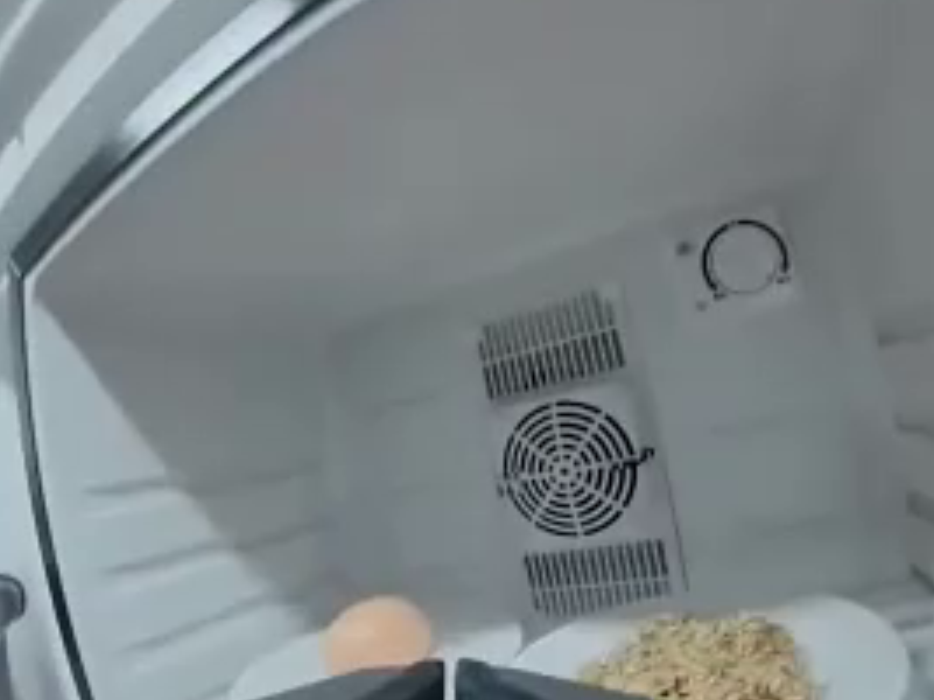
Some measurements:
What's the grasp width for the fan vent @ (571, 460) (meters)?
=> About 0.082 m.
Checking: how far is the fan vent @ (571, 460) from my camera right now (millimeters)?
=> About 310 mm.
